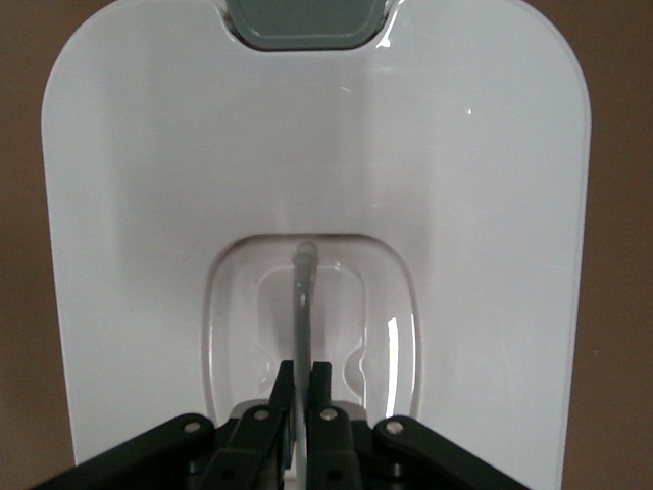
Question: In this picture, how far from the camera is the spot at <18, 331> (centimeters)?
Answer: 38.5 centimeters

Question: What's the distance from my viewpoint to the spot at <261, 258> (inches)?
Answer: 6.6 inches

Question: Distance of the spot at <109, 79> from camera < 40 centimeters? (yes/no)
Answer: Yes

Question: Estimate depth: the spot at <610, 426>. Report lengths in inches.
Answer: 14.6 inches

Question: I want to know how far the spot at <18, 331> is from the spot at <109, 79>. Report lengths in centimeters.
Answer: 35.0 centimeters

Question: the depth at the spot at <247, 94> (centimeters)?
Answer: 15.5 centimeters

